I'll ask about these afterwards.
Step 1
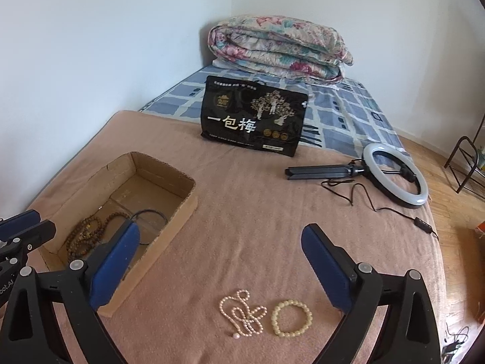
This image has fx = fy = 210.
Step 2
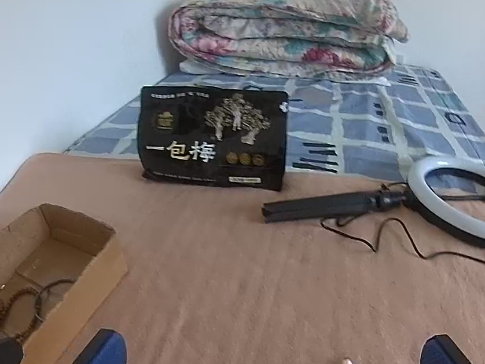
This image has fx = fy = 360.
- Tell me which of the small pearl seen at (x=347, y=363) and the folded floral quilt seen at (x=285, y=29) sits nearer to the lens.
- the small pearl
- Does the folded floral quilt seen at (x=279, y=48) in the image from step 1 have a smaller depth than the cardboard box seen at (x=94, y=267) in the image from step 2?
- no
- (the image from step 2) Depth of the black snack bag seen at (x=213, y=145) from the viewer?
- 53.0 cm
